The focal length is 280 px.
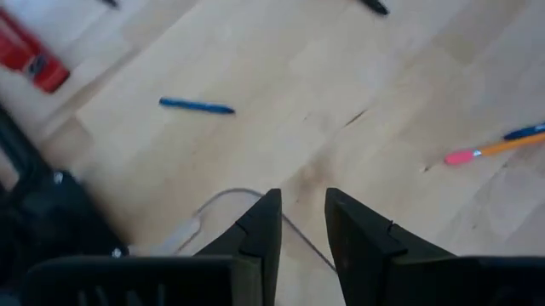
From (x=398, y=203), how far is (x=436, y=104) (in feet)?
0.372

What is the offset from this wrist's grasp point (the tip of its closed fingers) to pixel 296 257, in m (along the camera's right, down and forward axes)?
(0.012, 0.084, 0.167)

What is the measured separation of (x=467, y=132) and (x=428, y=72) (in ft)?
0.246

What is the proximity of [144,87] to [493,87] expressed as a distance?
388 millimetres

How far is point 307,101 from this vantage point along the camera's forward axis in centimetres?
30.4

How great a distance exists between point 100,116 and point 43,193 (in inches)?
3.99

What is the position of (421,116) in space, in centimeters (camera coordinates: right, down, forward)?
(15.4, -4.1, 29.0)

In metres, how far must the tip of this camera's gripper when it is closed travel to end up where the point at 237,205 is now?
0.192

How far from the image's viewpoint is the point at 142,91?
1.066 feet

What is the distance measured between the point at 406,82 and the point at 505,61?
106mm

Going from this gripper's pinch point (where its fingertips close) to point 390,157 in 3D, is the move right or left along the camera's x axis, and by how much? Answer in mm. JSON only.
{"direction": "right", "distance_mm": 109}

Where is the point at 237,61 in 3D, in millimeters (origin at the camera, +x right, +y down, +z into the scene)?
(-44, -109, 320)

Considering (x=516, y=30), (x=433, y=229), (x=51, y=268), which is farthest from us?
(x=516, y=30)

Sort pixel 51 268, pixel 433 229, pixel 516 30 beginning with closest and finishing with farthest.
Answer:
pixel 51 268 < pixel 433 229 < pixel 516 30

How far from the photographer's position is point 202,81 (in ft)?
1.050

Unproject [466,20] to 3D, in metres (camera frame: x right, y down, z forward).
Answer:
(0.213, -0.150, 0.304)

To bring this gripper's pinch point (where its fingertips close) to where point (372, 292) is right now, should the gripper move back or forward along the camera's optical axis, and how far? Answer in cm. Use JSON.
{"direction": "back", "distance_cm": 4.4}

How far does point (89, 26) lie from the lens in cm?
34.8

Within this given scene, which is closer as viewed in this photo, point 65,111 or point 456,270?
point 456,270

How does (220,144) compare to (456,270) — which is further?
(220,144)

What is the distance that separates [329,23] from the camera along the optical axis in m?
0.318

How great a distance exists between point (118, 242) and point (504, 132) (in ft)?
1.337

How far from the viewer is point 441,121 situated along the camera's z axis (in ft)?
0.941

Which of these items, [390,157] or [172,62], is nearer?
[390,157]

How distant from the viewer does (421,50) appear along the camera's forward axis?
0.302 meters

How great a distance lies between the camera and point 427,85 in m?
0.295

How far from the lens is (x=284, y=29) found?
32.2 cm
